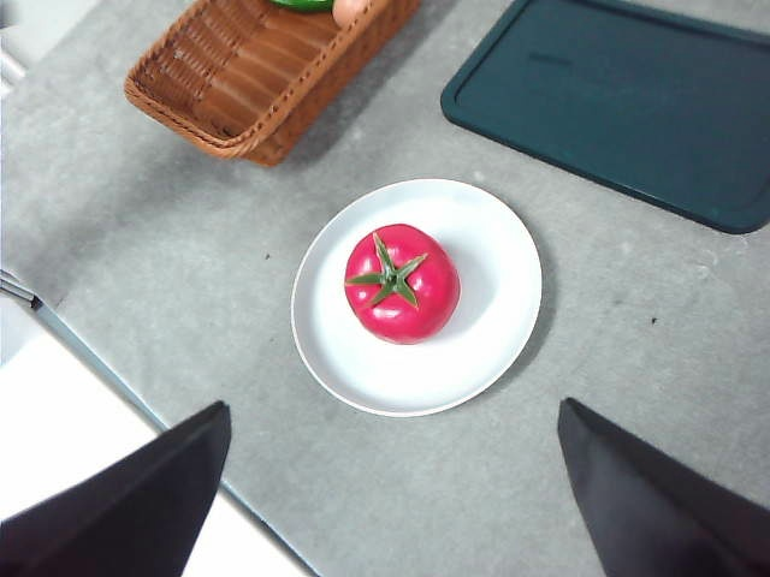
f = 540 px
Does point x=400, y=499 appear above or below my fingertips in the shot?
below
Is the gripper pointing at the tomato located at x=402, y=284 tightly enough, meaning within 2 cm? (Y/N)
N
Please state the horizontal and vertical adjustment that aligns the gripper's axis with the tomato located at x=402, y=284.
0.4 cm to the right, 4.9 cm down
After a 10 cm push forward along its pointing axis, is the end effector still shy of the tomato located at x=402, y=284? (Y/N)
Y
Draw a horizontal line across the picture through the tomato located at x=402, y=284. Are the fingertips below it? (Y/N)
Y
